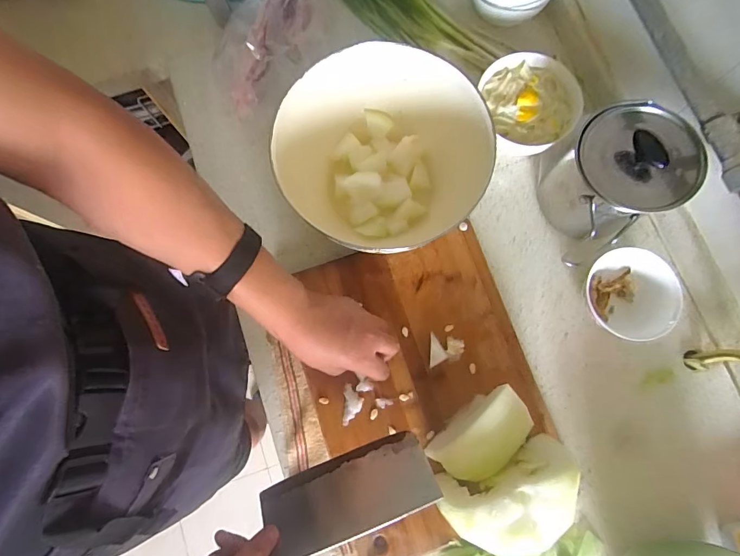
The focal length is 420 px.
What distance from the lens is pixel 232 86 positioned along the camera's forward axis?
0.59 meters

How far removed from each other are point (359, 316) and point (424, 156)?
0.27 m

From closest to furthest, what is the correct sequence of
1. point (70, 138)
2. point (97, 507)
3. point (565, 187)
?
point (70, 138)
point (97, 507)
point (565, 187)

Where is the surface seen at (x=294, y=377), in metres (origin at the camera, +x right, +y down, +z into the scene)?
(-0.100, 0.133, 0.555)

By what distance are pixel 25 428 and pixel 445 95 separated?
0.52 metres

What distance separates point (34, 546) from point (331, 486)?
0.859ft

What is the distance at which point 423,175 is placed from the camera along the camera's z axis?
0.60 m

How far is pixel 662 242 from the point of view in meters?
0.58

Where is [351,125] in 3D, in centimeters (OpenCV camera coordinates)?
(-2.7, -21.6, 59.0)

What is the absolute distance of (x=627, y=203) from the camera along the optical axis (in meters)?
0.47

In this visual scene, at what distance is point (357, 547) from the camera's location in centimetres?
50.1

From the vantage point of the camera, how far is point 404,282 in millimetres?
557

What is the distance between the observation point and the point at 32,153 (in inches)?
9.71

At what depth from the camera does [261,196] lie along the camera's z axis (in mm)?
611

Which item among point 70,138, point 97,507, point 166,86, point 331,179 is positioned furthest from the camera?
point 166,86

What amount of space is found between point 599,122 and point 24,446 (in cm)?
59.1

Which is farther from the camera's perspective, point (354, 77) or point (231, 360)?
point (231, 360)

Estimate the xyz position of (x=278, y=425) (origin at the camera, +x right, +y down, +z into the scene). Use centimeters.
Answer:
(-12.1, 19.4, 54.6)

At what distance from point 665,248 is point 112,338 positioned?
66.7cm

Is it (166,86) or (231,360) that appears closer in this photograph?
(231,360)

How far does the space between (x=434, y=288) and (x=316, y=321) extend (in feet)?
0.61

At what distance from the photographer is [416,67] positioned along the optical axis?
52.0 cm
